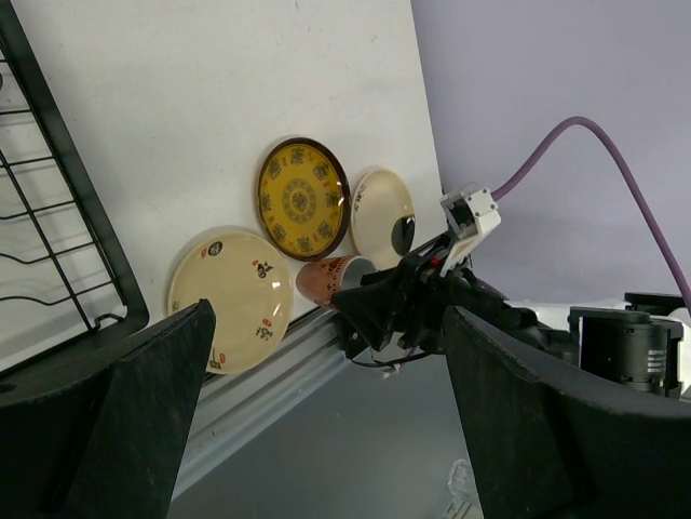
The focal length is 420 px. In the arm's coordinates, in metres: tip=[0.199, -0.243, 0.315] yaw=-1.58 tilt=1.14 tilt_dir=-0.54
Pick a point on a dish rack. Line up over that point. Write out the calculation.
Dish rack: at (70, 291)
Where the gripper would land: (73, 286)
Gap right in the image ≈ -0.003 m
Gap up in the image ≈ -0.004 m
Image right, in the arm's axes = (cos(yaw), sin(yaw)) = (cos(-1.58), sin(-1.58)) = (-0.009, -1.000)
Image up, in the arm's axes = (-sin(yaw), cos(yaw)) = (1.000, -0.009)
Move = gap right × image right + gap up × image up = -0.003 × (-0.009, -1.000) + (-0.004) × (1.000, -0.009) = (-0.004, 0.003) m
Target = tip + move = (0.199, -0.243) + (-0.004, 0.003) = (0.195, -0.240) m
Distance to move = √((-0.004)² + 0.003²) = 0.005 m
Lined up before the move (within 0.02 m)? 0.005 < 0.02, so yes
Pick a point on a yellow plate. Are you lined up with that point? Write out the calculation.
Yellow plate: at (303, 191)
Where the gripper would land: (73, 286)
Gap right in the image ≈ 0.250 m
Gap up in the image ≈ 0.113 m
Image right, in the arm's axes = (cos(yaw), sin(yaw)) = (cos(-1.58), sin(-1.58)) = (-0.009, -1.000)
Image up, in the arm's axes = (-sin(yaw), cos(yaw)) = (1.000, -0.009)
Move = gap right × image right + gap up × image up = 0.250 × (-0.009, -1.000) + 0.113 × (1.000, -0.009) = (0.111, -0.251) m
Target = tip + move = (0.199, -0.243) + (0.111, -0.251) = (0.310, -0.494) m
Distance to move = √(0.111² + (-0.251)²) = 0.274 m
Lined up (within 0.02 m)? 0.274 ≥ 0.02, so no
